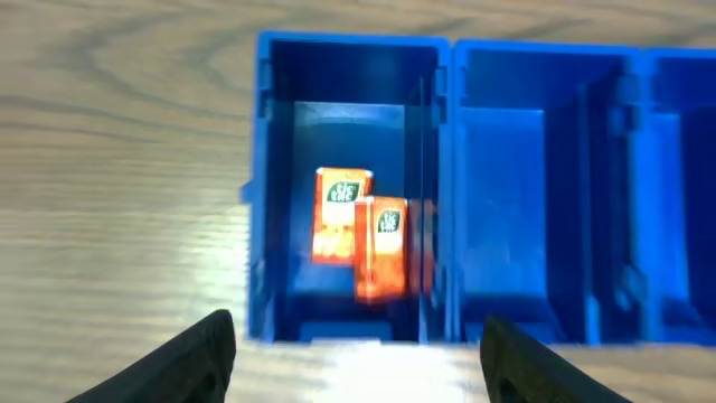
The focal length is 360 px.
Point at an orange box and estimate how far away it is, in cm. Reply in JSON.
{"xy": [344, 184], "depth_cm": 23.0}
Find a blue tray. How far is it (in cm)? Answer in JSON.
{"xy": [545, 104], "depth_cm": 25.5}
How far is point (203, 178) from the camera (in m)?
0.255
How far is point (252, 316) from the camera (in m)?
0.171
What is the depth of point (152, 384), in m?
0.065
